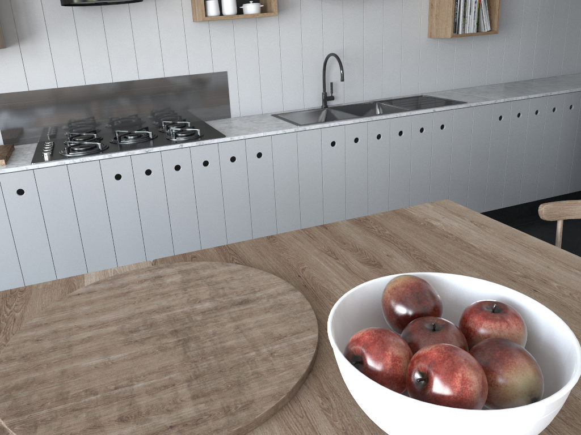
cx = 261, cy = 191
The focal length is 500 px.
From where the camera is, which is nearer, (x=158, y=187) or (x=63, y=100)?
(x=158, y=187)

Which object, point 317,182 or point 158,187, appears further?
point 317,182

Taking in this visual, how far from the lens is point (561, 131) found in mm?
3496

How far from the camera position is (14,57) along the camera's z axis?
2.75 m

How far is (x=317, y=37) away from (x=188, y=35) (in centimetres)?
86

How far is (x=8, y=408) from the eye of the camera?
2.59 feet

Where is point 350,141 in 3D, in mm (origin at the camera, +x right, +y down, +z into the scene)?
(521, -291, 2948)

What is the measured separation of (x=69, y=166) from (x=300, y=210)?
4.28 feet

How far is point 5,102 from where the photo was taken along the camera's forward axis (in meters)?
2.79

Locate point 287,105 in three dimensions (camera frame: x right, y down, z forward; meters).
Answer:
(0.18, -0.57, 3.37)

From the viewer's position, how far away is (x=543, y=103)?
3369mm

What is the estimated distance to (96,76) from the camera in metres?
2.91

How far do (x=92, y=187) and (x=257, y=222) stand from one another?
93 cm

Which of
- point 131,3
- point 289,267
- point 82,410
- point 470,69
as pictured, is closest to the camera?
point 82,410

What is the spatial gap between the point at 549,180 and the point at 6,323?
3648mm

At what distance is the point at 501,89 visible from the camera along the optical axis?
3.61 meters

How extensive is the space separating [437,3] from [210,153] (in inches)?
77.9

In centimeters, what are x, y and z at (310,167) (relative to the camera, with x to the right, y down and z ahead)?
(28, -14, 291)

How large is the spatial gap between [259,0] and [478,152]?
1.72m

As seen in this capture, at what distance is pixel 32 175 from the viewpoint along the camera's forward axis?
241cm

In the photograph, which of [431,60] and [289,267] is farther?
[431,60]

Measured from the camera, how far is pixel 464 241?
1294 millimetres

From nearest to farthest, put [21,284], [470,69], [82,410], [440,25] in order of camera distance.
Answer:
[82,410]
[21,284]
[440,25]
[470,69]
